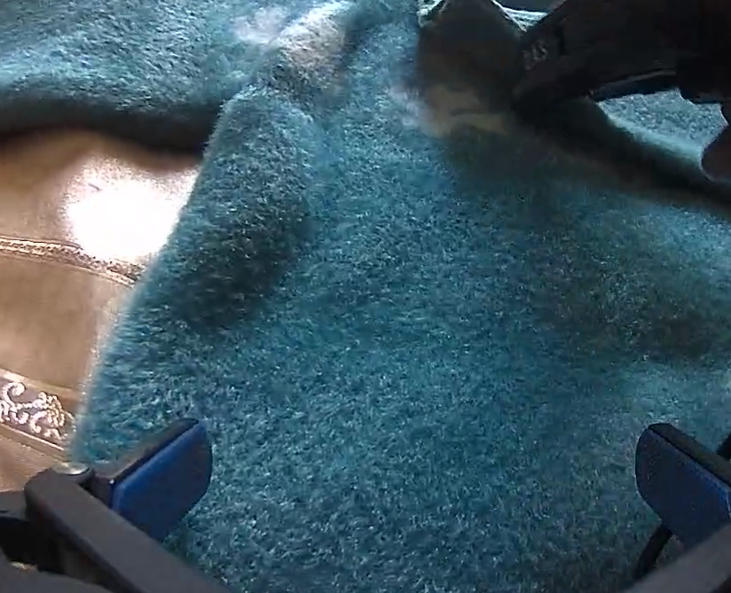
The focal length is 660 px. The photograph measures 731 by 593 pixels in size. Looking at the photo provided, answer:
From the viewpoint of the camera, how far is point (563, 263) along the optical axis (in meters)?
0.222

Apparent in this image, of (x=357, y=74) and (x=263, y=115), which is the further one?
(x=357, y=74)

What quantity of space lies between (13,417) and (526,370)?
0.489ft

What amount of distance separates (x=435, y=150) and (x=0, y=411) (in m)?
0.180

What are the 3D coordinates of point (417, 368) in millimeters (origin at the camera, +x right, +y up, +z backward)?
(15, -21, -189)

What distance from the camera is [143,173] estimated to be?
0.228 m

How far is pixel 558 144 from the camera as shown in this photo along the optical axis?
0.266 m

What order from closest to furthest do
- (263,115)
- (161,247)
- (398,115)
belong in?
(161,247), (263,115), (398,115)

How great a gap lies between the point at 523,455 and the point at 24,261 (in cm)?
16.5

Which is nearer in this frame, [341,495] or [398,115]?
[341,495]

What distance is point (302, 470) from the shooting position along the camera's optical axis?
0.165 meters

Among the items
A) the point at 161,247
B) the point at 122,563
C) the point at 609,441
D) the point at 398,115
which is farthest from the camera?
the point at 398,115

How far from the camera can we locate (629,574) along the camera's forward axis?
0.493ft

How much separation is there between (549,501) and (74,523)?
0.403ft

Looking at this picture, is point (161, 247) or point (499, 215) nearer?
point (161, 247)

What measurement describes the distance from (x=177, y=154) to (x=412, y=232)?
3.69 inches

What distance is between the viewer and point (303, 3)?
28.2cm

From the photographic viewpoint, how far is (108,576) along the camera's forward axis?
7.1 cm

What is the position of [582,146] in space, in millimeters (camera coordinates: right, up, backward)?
(91, 64, -265)

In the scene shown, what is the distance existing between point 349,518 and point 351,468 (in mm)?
14

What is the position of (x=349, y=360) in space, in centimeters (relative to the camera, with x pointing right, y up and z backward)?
(-0.5, -1.8, -18.9)

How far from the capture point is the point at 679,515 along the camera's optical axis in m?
0.110

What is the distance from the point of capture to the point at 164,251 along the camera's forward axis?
0.193m
